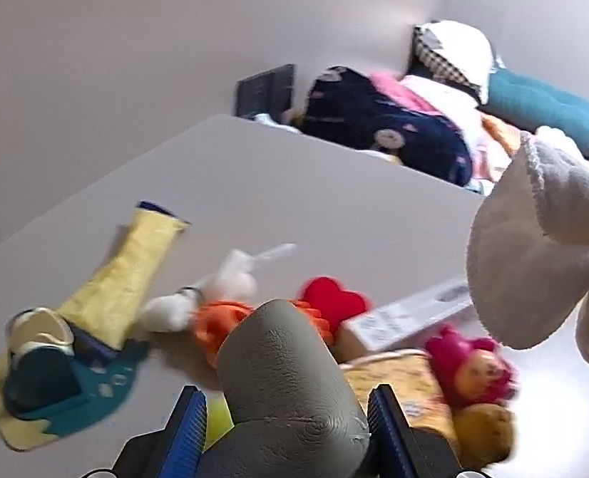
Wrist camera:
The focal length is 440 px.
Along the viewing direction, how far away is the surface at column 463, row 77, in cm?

169.8

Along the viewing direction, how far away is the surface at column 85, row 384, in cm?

22.7

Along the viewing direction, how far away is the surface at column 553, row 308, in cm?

13.3

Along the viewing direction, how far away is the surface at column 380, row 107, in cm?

70.6

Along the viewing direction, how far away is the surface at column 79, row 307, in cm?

24.8

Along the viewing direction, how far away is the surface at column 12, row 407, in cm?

20.4

